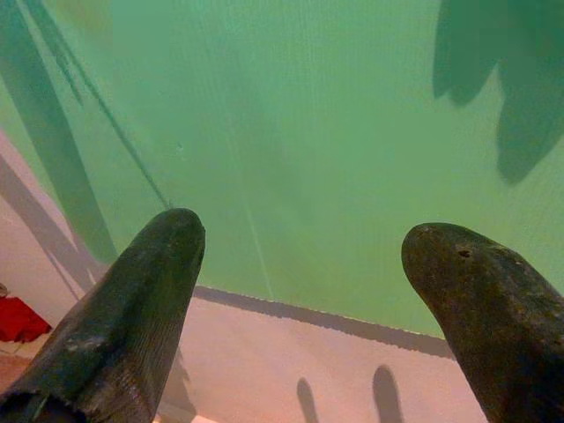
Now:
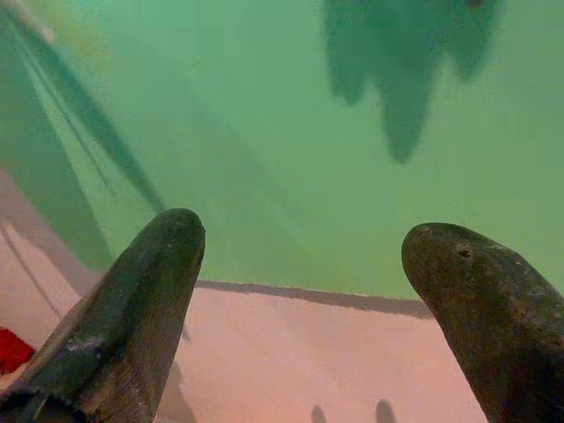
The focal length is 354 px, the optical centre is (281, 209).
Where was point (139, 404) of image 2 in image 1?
on the gripper
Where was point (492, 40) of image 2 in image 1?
out of view
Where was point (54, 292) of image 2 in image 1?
[69, 277]
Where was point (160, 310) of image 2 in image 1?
on the gripper
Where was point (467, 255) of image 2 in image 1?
on the gripper
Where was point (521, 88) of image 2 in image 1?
out of view
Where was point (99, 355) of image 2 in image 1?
on the gripper
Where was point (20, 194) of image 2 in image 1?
[33, 178]
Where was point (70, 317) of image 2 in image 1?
on the gripper
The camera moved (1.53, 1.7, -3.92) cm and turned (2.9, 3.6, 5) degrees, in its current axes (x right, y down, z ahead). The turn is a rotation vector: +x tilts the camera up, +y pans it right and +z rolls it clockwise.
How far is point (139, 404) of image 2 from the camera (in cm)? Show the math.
Same point in image 1: it moves with the camera, so can't triangulate
Depth ≈ 6.4 cm
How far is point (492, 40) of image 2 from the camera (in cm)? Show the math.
Same point in image 1: out of view, so can't triangulate
Depth ≈ 12.7 cm
